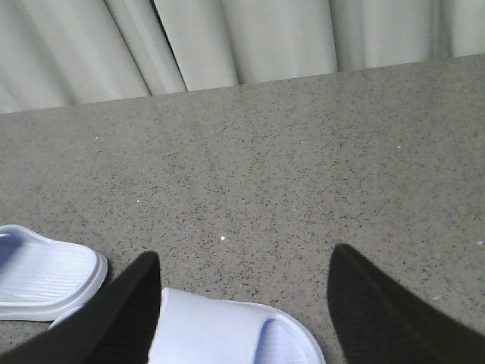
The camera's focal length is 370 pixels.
In the tool frame, the slipper @ (49, 277) is offset from the fingertips by 19.8 centimeters left, 16.2 centimeters down and 22.6 centimeters forward.
